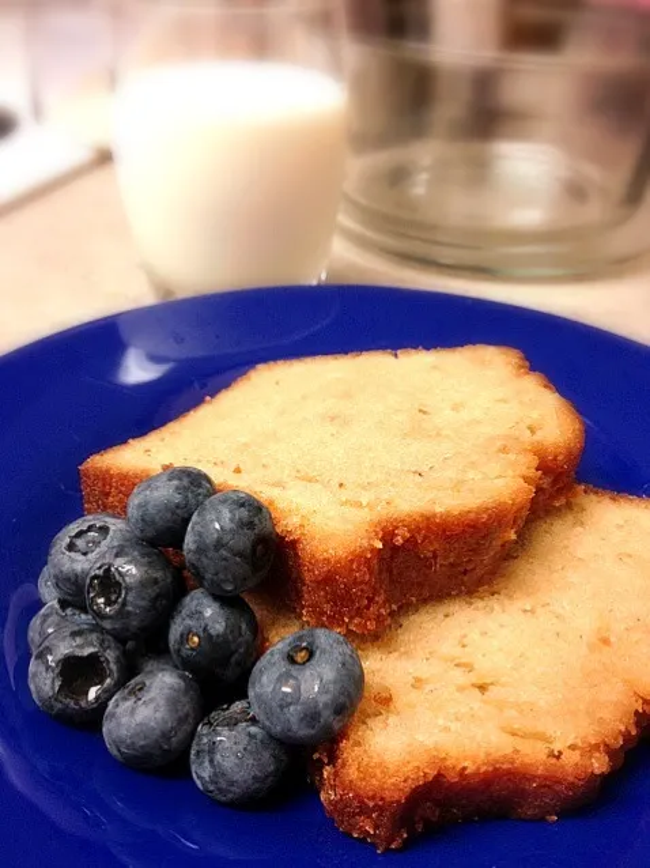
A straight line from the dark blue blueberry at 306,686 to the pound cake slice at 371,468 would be 5.7 cm long.
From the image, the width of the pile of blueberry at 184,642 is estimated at 5.2 cm.
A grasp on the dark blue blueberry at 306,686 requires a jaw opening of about 1.6 cm.
